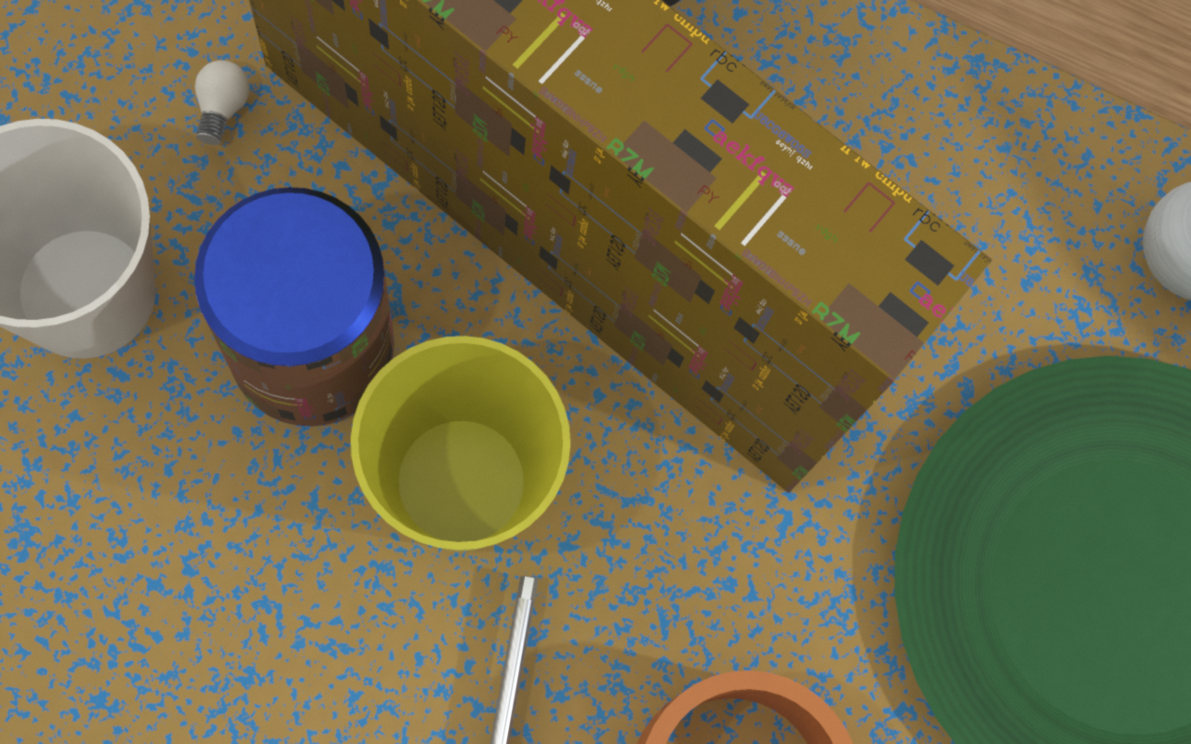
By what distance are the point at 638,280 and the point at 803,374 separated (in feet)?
0.275

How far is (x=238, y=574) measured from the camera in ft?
2.462

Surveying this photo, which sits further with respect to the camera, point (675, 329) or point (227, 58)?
point (227, 58)

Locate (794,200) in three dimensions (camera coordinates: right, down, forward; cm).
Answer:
(6.9, -6.0, 60.2)

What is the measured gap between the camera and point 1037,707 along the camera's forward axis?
755 millimetres

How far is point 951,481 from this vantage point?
772 millimetres

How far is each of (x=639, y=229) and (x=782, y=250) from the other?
0.066 meters

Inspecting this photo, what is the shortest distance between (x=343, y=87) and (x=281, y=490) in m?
0.180

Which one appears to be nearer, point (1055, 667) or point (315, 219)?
point (315, 219)

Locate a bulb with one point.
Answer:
(219, 98)

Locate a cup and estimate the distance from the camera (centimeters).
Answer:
(461, 443), 76.9 centimeters

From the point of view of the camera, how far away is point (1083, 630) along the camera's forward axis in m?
0.767

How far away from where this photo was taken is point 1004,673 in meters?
0.757

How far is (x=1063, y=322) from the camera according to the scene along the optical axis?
81.0cm

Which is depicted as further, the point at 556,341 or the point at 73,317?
the point at 556,341

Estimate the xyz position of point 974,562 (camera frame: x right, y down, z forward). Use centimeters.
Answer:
(16.9, 8.5, 76.9)

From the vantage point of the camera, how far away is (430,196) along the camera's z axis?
796 millimetres

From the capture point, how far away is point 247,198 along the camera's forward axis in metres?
0.683

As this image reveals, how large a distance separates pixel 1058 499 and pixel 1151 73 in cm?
109.4
